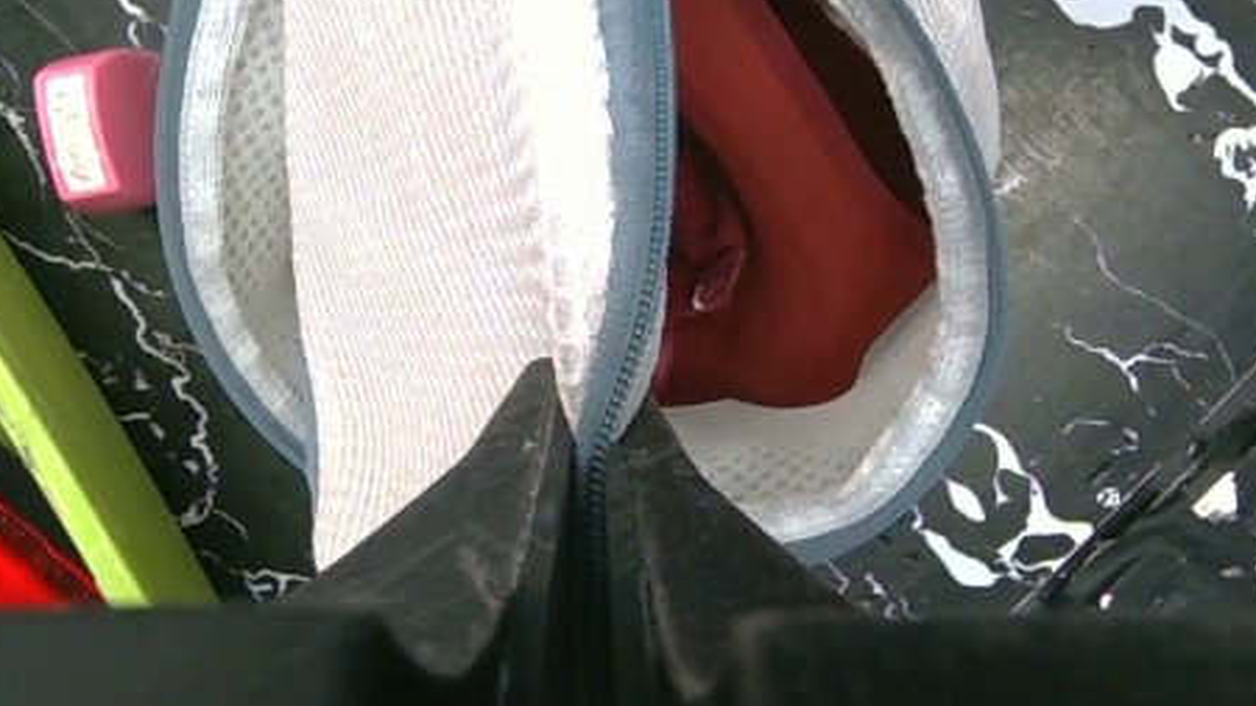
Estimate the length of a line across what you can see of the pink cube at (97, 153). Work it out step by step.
Real size ≈ 4.0 cm
Edge pixels: (97, 51), (97, 210)
Apparent size = 210 - 51 = 159 px
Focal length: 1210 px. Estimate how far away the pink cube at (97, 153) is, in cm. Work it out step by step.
Distance from the camera = focal length · real size / apparent size = 1210 · 4.0 / 159 = 30.4 cm
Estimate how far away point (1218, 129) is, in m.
0.345
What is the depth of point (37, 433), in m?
0.281
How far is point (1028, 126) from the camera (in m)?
0.347
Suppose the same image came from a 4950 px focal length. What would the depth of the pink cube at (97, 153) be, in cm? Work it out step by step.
Distance from the camera = focal length · real size / apparent size = 4950 · 4.0 / 159 = 124.5 cm
